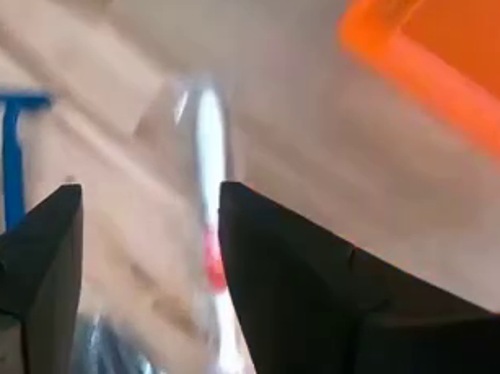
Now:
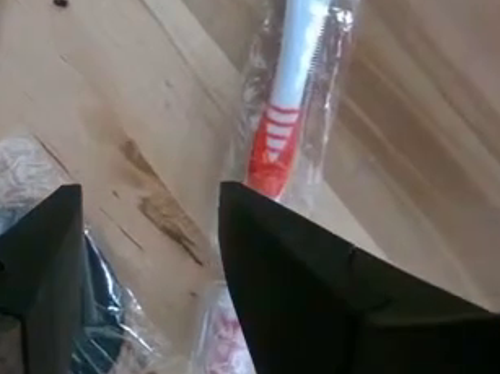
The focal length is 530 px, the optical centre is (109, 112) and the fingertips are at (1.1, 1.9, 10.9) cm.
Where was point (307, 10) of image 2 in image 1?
[211, 149]
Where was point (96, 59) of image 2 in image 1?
[100, 213]
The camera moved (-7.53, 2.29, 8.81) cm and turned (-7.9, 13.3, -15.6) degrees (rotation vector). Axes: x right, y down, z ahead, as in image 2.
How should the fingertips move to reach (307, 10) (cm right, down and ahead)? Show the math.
Same point in image 1: (211, 149)
Lens distortion: small
With the camera's turn undone = (211, 149) rotated by (7.9, -13.3, 15.6) degrees = (84, 85)
Shift in x = 84 - 307 = -223 px
Pixels from centre = 84 - 109 = -25 px
Depth = (focal length * move right - pixels from centre * move ahead) / shift = (530 * (-7.53) - (-25) * 8.81) / (-223) = (-3990.9 - (-220.25)) / (-223) = -3770.65 / (-223) = 16.9 cm
Right of the camera = (x - centre x) * depth / focal length = (307 - 109) * 16.9 / 530 = 6.3 cm
Down from the camera = (y - centre y) * depth / focal length = (10 - 112) * 16.9 / 530 = -3.3 cm
Offset = (right, down, depth) - fingertips = (6.3, -3.3, 16.9) - (1.1, 1.9, 10.9) = (5.2, -5.2, 6.0) cm
Between the fingers? no
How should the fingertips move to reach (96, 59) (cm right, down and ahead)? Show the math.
Same point in image 1: (100, 213)
Lens distortion: small
With the camera's turn undone = (100, 213) rotated by (7.9, -13.3, 15.6) degrees = (-41, 118)
Shift in x = -41 - 96 = -137 px
Pixels from centre = -41 - 109 = -150 px
Depth = (focal length * move right - pixels from centre * move ahead) / shift = (530 * (-7.53) - (-150) * 8.81) / (-137) = (-3990.9 - (-1321.5)) / (-137) = -2669.4 / (-137) = 19.5 cm
Right of the camera = (x - centre x) * depth / focal length = (96 - 109) * 19.5 / 530 = -0.5 cm
Down from the camera = (y - centre y) * depth / focal length = (59 - 112) * 19.5 / 530 = -1.9 cm
Offset = (right, down, depth) - fingertips = (-0.5, -1.9, 19.5) - (1.1, 1.9, 10.9) = (-1.6, -3.8, 8.6) cm
Between the fingers? no
